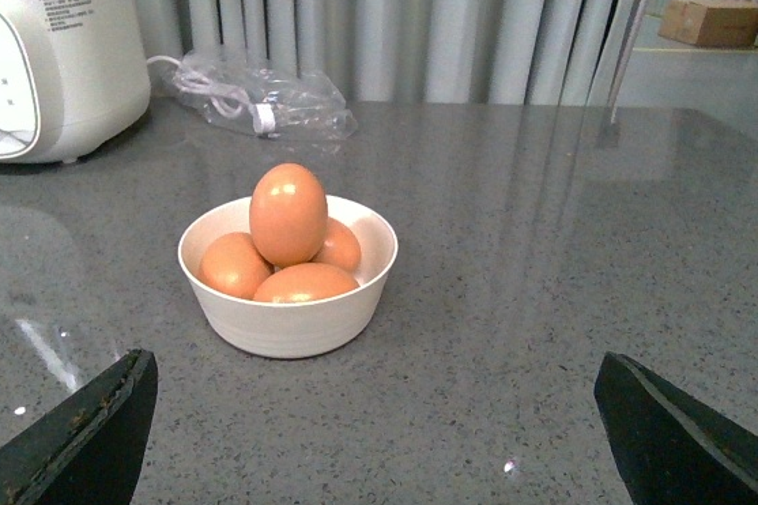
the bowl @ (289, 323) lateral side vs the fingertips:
left
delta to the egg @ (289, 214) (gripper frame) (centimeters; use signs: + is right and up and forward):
[-2.6, -5.5, 17.3]
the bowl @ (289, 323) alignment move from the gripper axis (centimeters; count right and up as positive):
[-2.5, -9.0]
